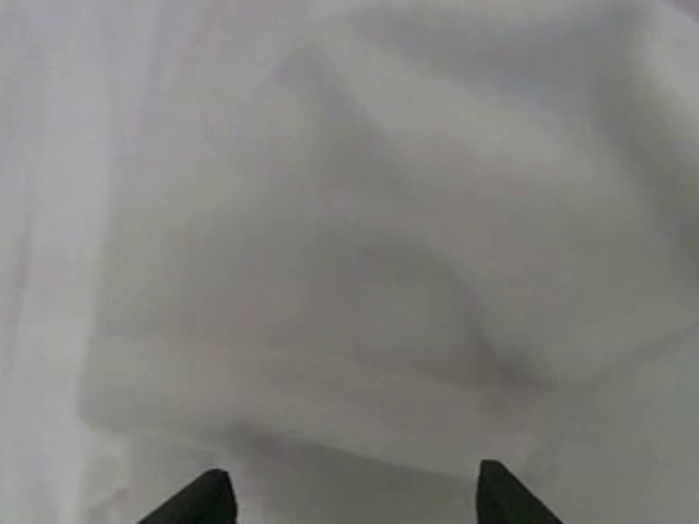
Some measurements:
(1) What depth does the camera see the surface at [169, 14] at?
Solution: 7 in
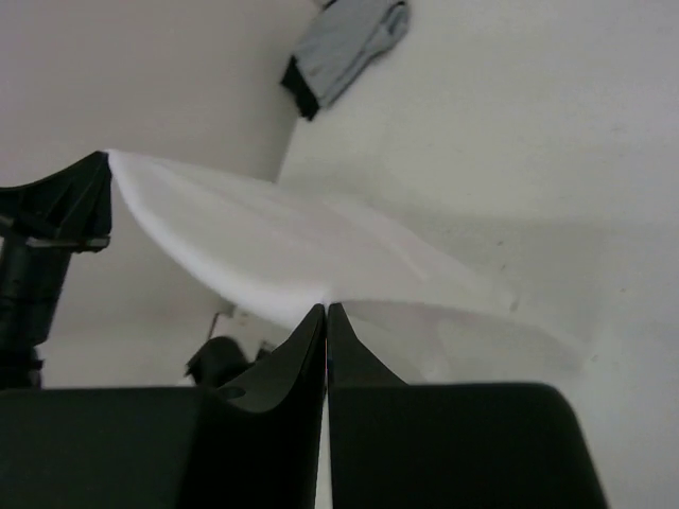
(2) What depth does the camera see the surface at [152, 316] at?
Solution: 31 in
